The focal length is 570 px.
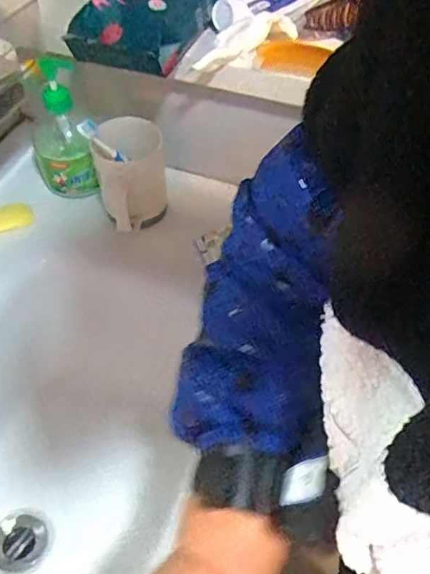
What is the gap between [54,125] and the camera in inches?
27.17

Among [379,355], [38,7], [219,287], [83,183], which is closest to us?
[379,355]

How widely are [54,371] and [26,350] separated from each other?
3.9 cm

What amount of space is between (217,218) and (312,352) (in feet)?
1.281

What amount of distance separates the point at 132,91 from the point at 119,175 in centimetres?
10.9

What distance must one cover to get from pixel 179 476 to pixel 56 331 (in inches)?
8.39

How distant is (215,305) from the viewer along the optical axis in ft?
1.174

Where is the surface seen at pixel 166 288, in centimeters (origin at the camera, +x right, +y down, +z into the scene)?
(-5.7, 0.2, 67.8)

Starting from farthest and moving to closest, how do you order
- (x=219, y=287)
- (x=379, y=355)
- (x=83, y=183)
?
(x=83, y=183), (x=219, y=287), (x=379, y=355)

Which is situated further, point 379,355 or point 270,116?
point 270,116

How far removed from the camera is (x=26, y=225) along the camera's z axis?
71.3cm

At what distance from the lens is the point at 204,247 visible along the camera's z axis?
68.0cm

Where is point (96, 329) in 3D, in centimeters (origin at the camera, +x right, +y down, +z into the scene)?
(-13.7, 5.0, 66.3)

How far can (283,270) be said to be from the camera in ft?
1.104

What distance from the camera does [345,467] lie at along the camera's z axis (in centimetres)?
26.9

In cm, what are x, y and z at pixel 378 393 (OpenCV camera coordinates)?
(7.2, 4.7, 24.5)

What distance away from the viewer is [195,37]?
0.621m

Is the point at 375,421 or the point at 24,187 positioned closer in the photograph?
the point at 375,421

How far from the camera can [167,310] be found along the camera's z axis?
0.681 metres

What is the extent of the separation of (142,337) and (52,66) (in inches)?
12.43

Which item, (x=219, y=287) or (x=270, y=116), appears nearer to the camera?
(x=219, y=287)

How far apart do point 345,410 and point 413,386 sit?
3.4cm

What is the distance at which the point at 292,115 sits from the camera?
64.8 cm
